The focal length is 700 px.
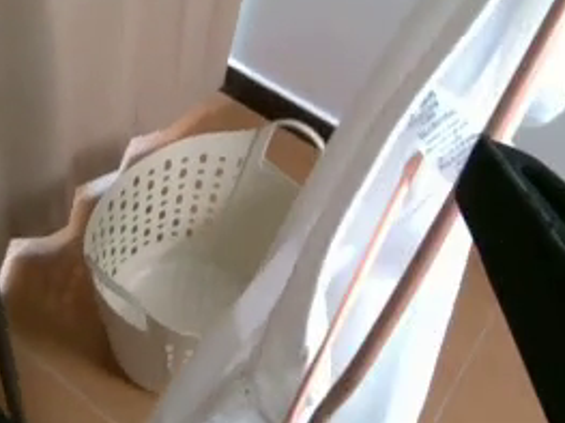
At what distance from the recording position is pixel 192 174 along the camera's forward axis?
125.7 centimetres

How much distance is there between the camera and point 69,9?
97.3 cm

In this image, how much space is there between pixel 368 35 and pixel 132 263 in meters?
0.649

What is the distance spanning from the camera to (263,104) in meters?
1.650

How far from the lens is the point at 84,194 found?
1.361 metres

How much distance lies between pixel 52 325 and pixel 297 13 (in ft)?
2.673

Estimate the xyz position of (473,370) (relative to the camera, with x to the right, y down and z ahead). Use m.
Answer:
(0.348, 0.297, 1.396)

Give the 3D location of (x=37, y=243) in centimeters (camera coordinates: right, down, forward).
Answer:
(-48.0, 6.4, 131.6)

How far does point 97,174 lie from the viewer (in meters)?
1.364

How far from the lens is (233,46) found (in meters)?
1.631

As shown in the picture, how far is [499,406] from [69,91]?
37.37 inches

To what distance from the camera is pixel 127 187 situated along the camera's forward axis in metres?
1.200

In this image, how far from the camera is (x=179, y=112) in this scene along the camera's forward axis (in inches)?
59.37

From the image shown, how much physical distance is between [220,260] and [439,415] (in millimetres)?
481

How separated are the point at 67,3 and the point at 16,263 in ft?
1.895

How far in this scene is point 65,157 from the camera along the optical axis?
121.7cm

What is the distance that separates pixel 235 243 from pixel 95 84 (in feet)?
1.303

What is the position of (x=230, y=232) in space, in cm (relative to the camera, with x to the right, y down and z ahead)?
(-10.1, 4.0, 132.7)
